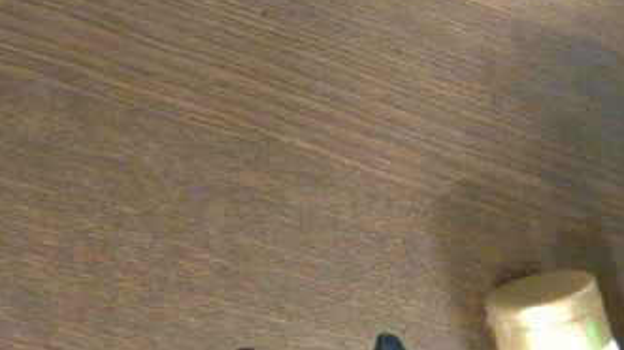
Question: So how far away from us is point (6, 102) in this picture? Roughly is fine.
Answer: about 25 centimetres

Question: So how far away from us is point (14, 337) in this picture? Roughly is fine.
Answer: about 24 centimetres

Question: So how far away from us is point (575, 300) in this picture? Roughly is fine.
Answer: about 26 centimetres

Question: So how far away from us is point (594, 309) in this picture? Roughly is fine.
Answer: about 26 centimetres

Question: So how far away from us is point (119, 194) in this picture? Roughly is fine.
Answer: about 26 centimetres

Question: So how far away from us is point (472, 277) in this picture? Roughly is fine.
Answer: about 29 centimetres

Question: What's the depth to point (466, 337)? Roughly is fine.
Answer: about 29 centimetres

